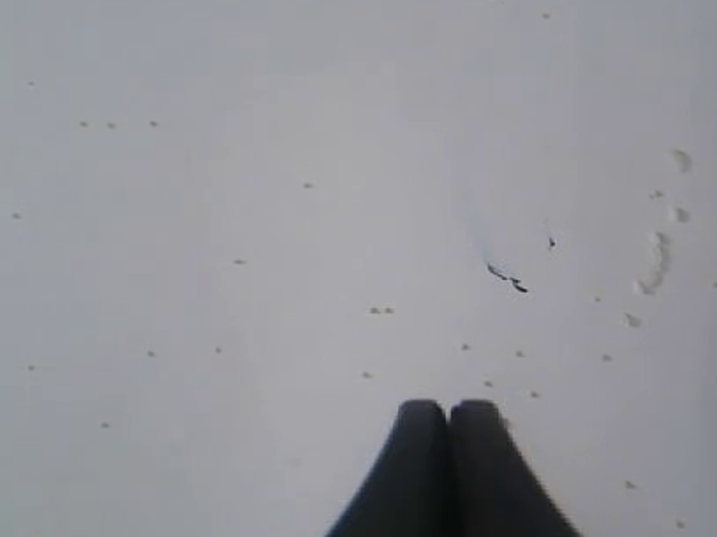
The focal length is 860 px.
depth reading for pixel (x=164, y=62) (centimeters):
28.8
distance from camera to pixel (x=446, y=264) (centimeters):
26.0
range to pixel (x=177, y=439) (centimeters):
28.7
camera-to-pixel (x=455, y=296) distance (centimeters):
26.0
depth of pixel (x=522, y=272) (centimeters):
25.3
